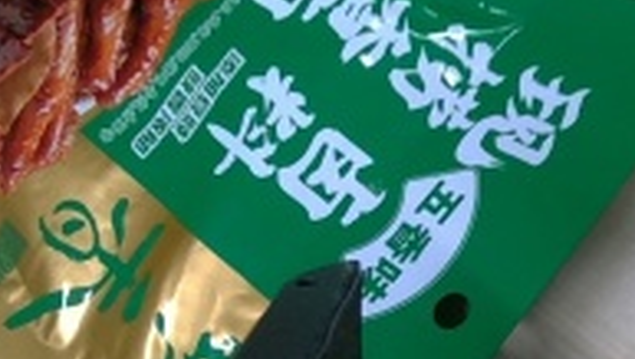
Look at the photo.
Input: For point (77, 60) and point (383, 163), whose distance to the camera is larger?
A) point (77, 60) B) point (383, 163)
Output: A) point (77, 60)
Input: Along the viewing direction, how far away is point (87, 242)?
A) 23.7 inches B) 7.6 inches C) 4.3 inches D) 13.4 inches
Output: B) 7.6 inches
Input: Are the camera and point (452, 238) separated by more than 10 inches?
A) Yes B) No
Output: B) No
